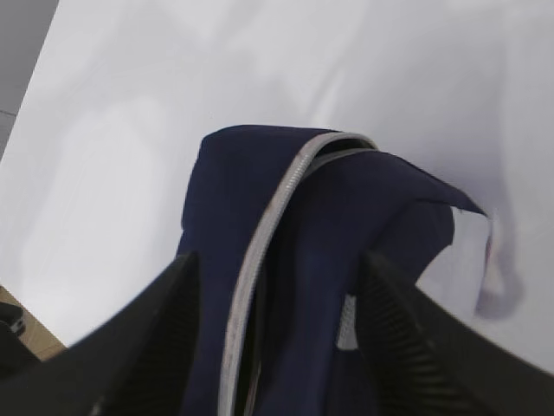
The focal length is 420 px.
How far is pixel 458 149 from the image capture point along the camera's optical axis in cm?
35.9

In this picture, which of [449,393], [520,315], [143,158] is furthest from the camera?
[143,158]

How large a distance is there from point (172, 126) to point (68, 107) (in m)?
0.210

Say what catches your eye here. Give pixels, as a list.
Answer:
- bag (346,217)

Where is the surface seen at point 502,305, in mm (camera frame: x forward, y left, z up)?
(329, -172, -87)

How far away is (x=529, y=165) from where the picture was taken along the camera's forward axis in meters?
0.332

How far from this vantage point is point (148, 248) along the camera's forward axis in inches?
19.94

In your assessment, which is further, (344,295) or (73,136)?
(73,136)

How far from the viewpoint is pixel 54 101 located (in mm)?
648

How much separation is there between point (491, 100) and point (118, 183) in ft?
1.425

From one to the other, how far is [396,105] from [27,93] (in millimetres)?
598

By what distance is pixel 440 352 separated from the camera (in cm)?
7.3

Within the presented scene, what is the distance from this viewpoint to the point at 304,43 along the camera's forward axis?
17.62 inches

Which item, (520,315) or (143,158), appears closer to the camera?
(520,315)

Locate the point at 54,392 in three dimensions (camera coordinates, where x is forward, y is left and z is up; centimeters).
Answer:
(6.0, 3.2, -2.8)

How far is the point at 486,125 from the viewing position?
0.350 metres

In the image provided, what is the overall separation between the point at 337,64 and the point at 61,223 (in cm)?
43.1

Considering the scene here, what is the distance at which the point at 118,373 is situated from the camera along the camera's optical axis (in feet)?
0.215
